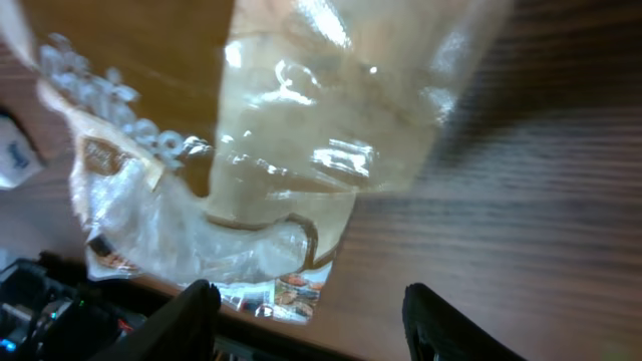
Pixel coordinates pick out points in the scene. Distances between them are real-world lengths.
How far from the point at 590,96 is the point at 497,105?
0.019m

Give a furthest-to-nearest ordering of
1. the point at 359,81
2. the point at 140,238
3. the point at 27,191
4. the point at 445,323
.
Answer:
1. the point at 27,191
2. the point at 140,238
3. the point at 359,81
4. the point at 445,323

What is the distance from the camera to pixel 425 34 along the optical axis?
0.078m

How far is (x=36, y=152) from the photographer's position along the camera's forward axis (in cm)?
21.8

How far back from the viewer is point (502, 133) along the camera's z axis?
0.288 ft

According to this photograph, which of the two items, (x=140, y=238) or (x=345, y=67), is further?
(x=140, y=238)

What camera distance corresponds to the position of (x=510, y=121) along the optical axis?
0.085 meters

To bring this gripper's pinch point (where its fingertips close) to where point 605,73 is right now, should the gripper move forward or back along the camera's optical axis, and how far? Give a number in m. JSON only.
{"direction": "back", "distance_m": 0.025}

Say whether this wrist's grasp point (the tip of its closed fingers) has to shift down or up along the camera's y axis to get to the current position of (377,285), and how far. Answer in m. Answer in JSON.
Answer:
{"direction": "down", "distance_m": 0.020}

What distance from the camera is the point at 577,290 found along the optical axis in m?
0.117

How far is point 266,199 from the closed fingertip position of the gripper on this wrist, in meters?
0.047

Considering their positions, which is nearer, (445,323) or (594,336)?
(445,323)

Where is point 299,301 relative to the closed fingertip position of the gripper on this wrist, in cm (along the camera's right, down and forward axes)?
(-1.2, 4.2, 11.0)

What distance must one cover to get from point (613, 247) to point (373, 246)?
8.1cm

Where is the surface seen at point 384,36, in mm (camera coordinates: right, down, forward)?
(16, -35, 80)

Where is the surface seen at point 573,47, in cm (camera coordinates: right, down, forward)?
(5.4, -2.8, 6.9)

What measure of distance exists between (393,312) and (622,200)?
0.125 m

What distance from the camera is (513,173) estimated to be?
0.095 meters

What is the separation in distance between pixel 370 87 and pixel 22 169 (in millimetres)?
240

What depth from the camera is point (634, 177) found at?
8.3cm

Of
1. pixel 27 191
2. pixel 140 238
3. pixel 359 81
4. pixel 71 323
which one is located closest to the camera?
pixel 359 81

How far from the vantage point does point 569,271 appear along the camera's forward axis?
113 millimetres

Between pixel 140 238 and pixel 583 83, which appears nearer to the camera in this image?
pixel 583 83

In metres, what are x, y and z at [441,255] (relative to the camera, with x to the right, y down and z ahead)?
(0.050, 0.031, 0.132)

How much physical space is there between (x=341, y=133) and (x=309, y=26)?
3.3cm

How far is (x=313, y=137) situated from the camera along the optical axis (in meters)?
0.103

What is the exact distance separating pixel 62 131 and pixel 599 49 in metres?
0.235
